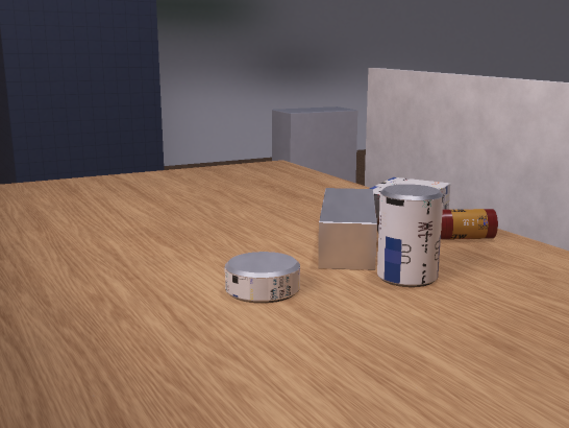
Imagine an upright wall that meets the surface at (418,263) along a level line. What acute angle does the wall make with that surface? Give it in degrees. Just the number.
0
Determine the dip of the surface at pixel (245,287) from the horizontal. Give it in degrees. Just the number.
90
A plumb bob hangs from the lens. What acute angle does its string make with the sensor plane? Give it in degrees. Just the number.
14
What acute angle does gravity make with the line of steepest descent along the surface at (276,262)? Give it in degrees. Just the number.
90
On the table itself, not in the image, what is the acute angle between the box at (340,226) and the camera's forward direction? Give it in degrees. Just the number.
6
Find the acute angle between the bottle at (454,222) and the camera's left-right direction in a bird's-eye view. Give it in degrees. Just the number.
4
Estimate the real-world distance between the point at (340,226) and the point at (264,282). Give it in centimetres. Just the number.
15
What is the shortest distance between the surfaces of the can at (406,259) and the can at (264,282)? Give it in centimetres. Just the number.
10
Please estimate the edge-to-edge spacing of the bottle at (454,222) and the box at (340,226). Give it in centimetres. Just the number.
6
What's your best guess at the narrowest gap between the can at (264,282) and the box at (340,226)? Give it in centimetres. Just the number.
6
